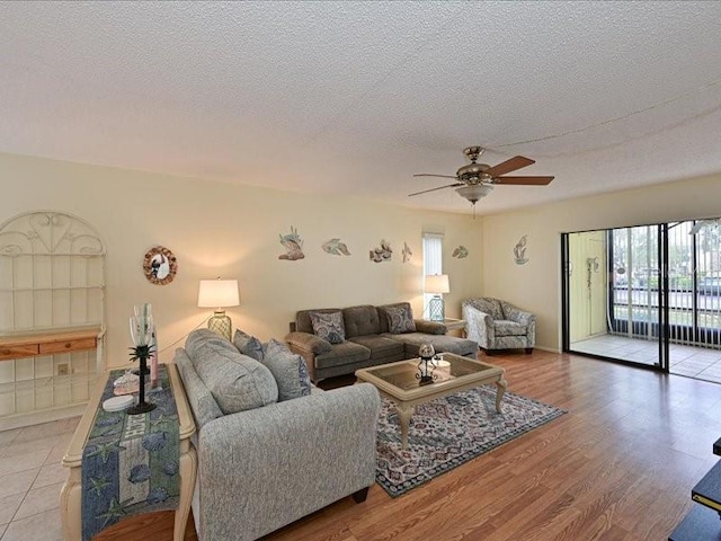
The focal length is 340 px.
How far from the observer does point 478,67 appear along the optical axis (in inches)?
70.9

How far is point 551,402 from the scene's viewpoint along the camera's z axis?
11.3ft

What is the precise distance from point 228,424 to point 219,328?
240 cm

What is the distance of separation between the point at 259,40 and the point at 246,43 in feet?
0.25

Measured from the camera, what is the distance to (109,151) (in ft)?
10.00

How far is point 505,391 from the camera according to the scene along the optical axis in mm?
3467

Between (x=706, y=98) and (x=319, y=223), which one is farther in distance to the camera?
(x=319, y=223)

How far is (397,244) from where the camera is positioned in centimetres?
557

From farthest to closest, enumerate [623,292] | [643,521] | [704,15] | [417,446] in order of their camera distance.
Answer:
[623,292], [417,446], [643,521], [704,15]

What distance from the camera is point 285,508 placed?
172 cm

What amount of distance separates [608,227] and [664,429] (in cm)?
301

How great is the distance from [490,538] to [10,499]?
9.41ft

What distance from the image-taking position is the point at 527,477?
226cm

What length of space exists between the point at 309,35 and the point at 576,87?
1.59 metres

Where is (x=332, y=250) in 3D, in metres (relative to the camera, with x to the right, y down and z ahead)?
(-0.41, -0.29, 4.93)

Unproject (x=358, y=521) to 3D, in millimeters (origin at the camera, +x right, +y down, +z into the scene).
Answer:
(-10, 1416, 1893)

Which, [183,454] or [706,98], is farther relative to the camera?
[706,98]

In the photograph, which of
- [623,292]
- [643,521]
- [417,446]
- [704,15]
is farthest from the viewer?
[623,292]

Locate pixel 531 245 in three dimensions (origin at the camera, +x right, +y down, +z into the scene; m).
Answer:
(2.99, -0.44, 5.87)

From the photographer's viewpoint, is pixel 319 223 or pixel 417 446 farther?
pixel 319 223

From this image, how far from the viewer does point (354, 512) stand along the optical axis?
1964 millimetres

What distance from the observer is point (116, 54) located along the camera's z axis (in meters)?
1.69

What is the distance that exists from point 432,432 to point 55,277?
12.6ft
